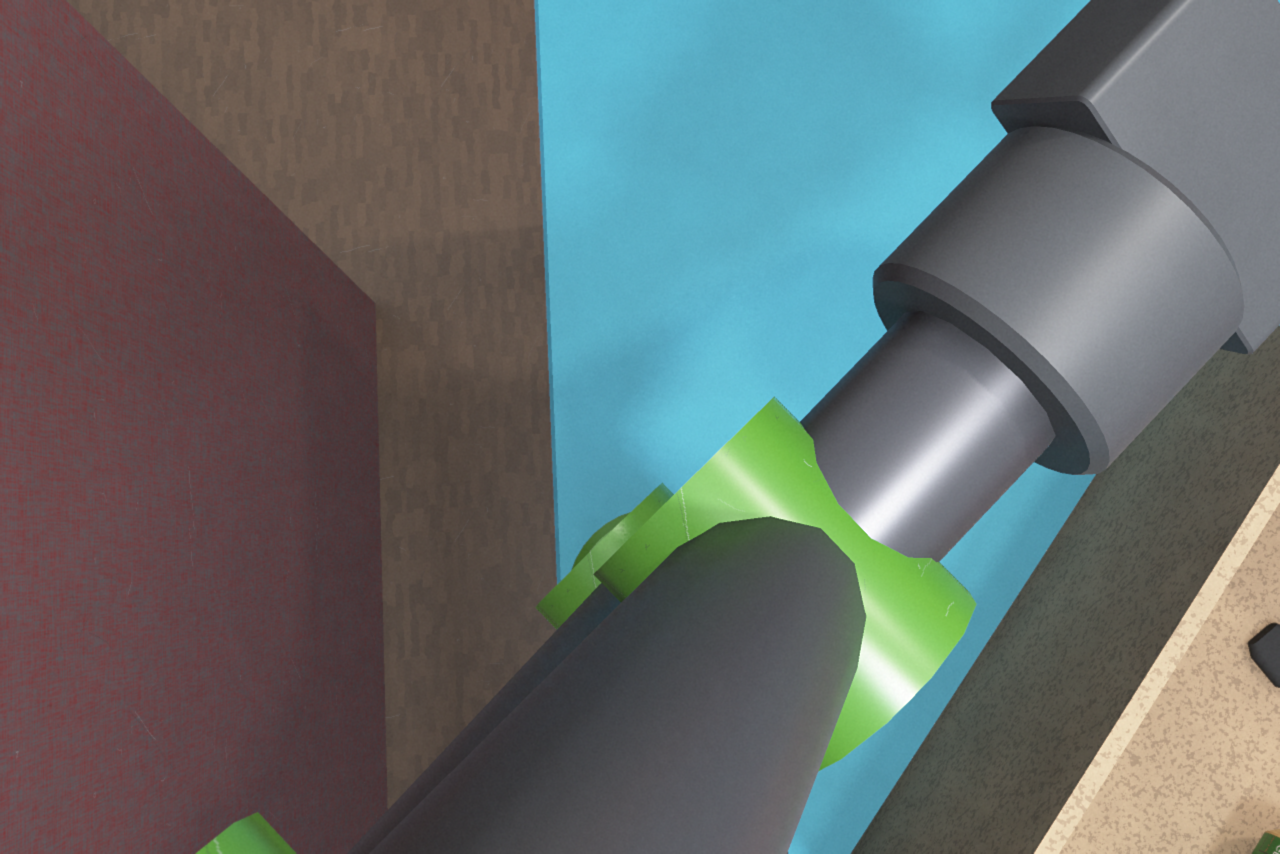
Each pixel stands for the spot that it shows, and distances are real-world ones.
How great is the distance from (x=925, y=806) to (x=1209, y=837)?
0.516 feet

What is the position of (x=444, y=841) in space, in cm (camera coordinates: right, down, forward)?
(-2.2, 4.6, 13.2)

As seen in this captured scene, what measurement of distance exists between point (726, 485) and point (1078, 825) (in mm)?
393

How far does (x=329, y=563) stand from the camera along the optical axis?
3.629 feet

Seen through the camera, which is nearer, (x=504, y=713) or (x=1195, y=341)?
(x=504, y=713)

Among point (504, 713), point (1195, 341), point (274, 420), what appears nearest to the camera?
point (504, 713)

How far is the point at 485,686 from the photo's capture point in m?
1.33

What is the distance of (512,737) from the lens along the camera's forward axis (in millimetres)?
159

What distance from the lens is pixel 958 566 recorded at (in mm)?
571

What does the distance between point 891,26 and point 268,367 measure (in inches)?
22.24

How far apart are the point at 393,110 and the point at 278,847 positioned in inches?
54.44

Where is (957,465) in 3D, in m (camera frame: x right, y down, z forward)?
(0.072, 0.009, 0.269)

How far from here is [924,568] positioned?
0.27 m

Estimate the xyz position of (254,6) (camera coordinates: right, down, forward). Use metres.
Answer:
(-0.460, -0.501, 1.409)

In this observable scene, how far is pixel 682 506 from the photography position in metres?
0.26

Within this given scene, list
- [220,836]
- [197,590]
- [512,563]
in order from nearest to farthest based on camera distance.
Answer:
[220,836]
[197,590]
[512,563]

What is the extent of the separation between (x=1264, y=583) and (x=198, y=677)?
61.9cm

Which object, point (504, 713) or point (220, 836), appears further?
point (504, 713)

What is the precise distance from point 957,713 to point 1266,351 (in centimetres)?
20.5

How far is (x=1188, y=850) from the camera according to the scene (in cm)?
55.7

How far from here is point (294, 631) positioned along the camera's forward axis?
0.98 m

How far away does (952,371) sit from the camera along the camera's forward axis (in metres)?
0.27
